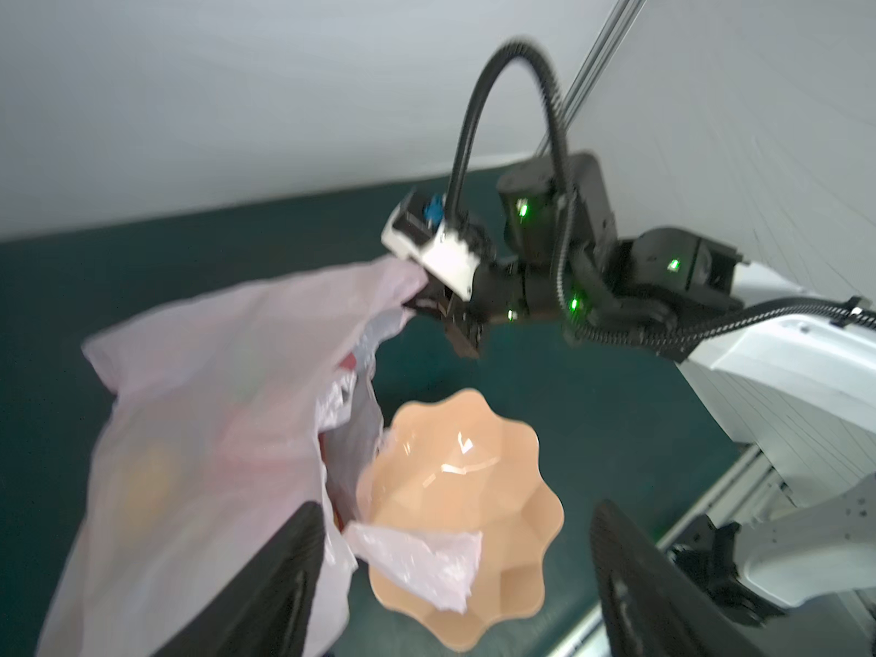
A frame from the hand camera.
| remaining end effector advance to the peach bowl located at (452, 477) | 28.9 cm |
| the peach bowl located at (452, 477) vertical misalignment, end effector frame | down by 31.0 cm |
